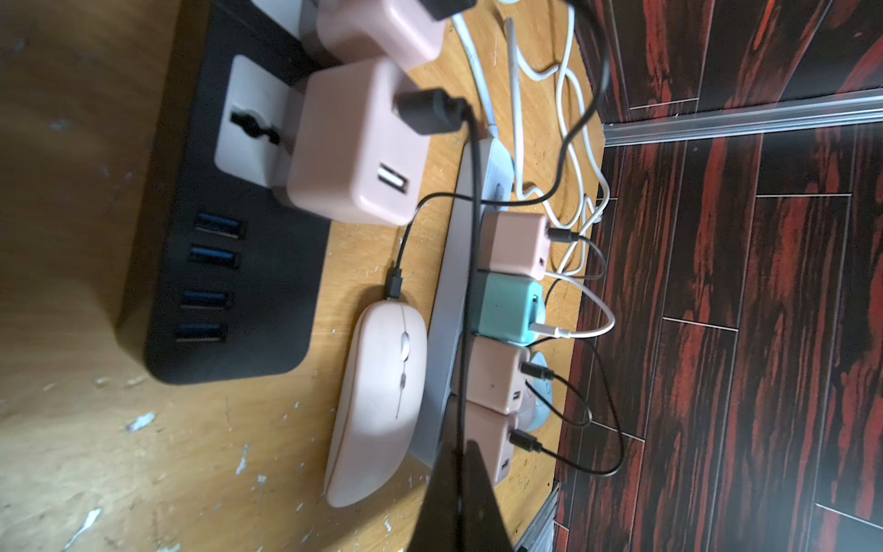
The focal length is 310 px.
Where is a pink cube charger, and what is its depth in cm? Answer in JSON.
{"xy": [360, 154], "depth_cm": 8.4}
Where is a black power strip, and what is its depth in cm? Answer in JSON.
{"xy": [228, 254], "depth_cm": 9.5}
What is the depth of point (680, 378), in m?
0.573
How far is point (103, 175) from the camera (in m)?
0.093
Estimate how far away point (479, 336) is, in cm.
21.1
